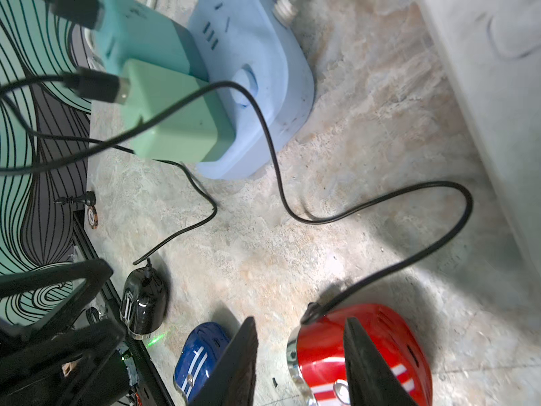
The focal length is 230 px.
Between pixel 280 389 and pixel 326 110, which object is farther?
pixel 280 389

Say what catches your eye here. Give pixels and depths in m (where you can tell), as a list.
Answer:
- red electric shaver (381, 337): 0.095 m
- black shaver (144, 302): 0.269 m
- thin black cable (385, 198)

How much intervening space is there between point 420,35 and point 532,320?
0.392ft

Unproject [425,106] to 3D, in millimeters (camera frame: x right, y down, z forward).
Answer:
(70, -40, 95)

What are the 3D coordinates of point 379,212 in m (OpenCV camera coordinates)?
(0.057, 0.005, 0.113)

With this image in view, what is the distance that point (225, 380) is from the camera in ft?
0.22

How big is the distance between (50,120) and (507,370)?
1.921 feet

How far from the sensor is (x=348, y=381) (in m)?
0.08

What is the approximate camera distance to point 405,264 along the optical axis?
107 mm

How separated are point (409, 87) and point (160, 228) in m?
0.27

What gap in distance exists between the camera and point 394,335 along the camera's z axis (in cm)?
9.6

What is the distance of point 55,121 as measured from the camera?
1.350 ft

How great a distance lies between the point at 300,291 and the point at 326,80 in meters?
0.12

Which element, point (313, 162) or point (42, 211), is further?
point (42, 211)

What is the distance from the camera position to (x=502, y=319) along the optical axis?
0.280 ft

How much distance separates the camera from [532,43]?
0.06 meters

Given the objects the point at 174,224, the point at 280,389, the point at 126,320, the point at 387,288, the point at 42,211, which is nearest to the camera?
the point at 387,288

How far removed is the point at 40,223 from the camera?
1.568 feet
